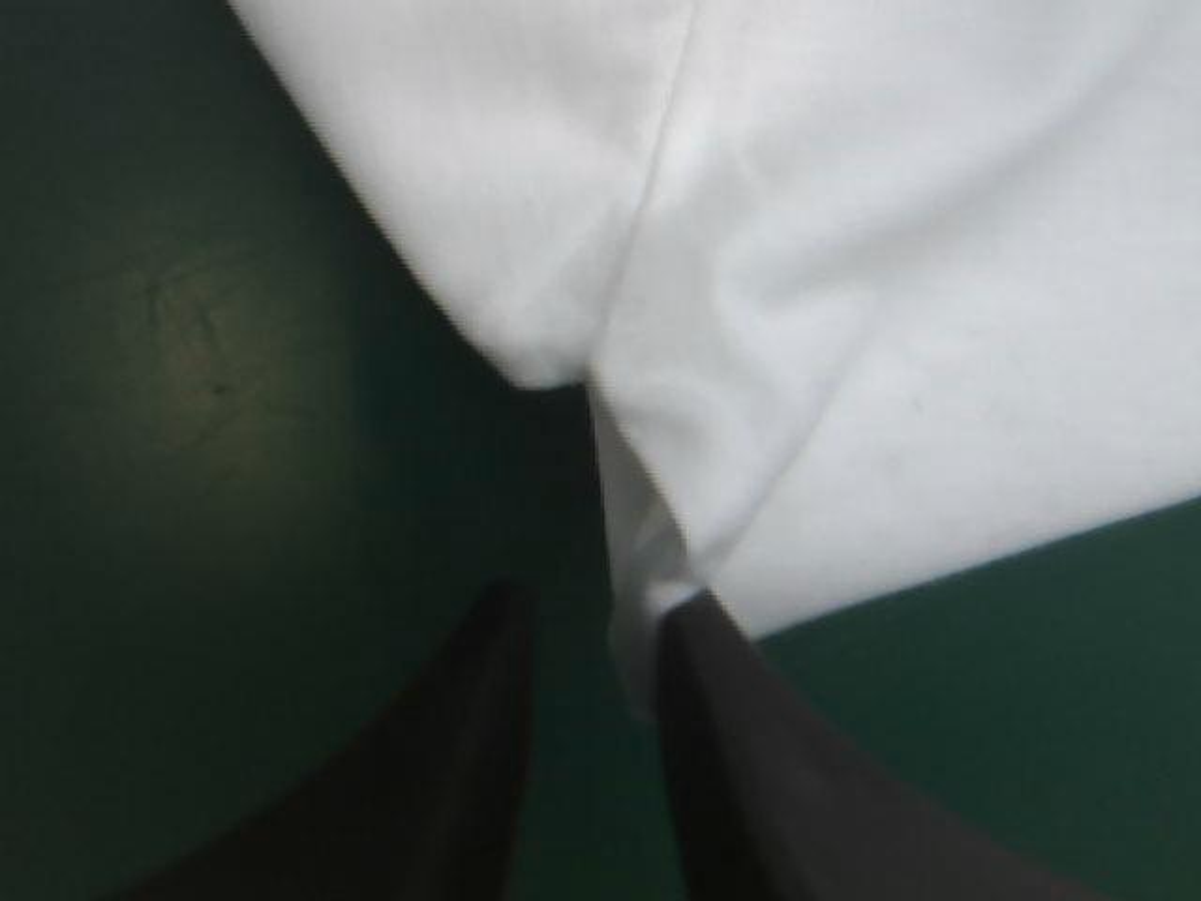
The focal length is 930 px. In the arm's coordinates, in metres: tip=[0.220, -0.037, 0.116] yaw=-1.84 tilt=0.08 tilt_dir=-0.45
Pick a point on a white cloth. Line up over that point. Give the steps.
White cloth: pixel (856, 258)
Going straight down, the gripper lands at: (597, 527)
Gap right in the picture ≈ 0.037 m
Gap up in the picture ≈ 0.046 m
Picture right, in the arm's axes = (cos(yaw), sin(yaw)) = (cos(-1.84), sin(-1.84)) = (-0.266, -0.964)
Picture up, in the arm's axes = (-sin(yaw), cos(yaw)) = (0.964, -0.266)
Move = gap right × picture right + gap up × picture up = 0.037 × (-0.266, -0.964) + 0.046 × (0.964, -0.266) = (0.035, -0.048) m
New position = tip + move = (0.220, -0.037) + (0.035, -0.048) = (0.255, -0.085) m
Length of the move = √(0.035² + (-0.048)²) = 0.059 m
Lined up to begin with (within 0.02 m)? 0.059 ≥ 0.02, so no
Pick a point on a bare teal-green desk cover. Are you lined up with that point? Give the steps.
Bare teal-green desk cover: pixel (269, 477)
Going straight down, the gripper lands at: (597, 527)
Gap right in the picture ≈ -0.056 m
Gap up in the picture ≈ 0.010 m
Picture right, in the arm's axes = (cos(yaw), sin(yaw)) = (cos(-1.84), sin(-1.84)) = (-0.266, -0.964)
Picture up, in the arm's axes = (-sin(yaw), cos(yaw)) = (0.964, -0.266)
Move = gap right × picture right + gap up × picture up = -0.056 × (-0.266, -0.964) + 0.010 × (0.964, -0.266) = (0.025, 0.051) m
New position = tip + move = (0.220, -0.037) + (0.025, 0.051) = (0.245, 0.014) m
Length of the move = √(0.025² + 0.051²) = 0.057 m
Lined up (within 0.02 m)? 0.057 ≥ 0.02, so no
